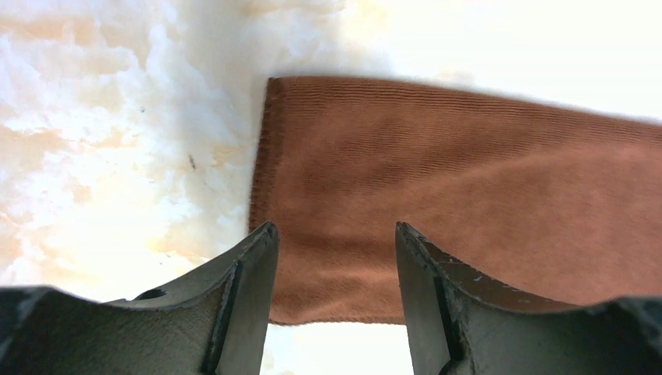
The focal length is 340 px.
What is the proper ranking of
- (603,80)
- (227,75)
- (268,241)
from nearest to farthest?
(268,241) → (227,75) → (603,80)

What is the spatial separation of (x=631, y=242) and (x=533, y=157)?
0.101 m

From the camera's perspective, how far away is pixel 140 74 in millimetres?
159

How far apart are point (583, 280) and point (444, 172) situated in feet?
0.436

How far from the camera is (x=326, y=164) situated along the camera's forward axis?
182 millimetres

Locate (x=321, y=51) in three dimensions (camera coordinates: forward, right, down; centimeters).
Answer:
(16.6, -0.8, -6.7)

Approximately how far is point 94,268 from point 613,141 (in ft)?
1.007

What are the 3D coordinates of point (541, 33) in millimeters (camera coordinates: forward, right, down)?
(177, 108, -81)

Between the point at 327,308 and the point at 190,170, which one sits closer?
the point at 190,170

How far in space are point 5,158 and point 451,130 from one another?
226 millimetres

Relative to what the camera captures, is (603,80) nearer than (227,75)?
No

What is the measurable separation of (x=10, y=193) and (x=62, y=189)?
0.024 metres

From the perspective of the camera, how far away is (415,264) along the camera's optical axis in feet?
0.365

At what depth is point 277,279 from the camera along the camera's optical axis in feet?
0.645

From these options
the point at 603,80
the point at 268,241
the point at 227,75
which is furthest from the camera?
the point at 603,80

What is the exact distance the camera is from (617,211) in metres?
0.214

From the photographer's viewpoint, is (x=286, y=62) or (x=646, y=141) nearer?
(x=286, y=62)

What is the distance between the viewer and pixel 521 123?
0.618 feet

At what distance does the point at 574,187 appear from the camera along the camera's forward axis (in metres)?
0.205

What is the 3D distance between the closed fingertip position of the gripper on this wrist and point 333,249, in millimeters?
50

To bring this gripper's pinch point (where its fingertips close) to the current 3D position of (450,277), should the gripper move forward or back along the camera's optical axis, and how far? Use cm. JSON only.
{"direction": "back", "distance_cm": 6.3}

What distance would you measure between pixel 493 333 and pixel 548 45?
18.0cm

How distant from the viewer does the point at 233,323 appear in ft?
0.274

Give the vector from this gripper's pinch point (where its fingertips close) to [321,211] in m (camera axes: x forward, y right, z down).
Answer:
(0.040, -0.009, -0.006)

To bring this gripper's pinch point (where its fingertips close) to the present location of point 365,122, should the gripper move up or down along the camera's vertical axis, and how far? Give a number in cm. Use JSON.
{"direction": "up", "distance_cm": 5.4}

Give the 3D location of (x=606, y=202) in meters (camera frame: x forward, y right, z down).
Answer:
(0.211, 0.171, 0.010)

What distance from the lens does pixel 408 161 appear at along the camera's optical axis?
18.7 cm
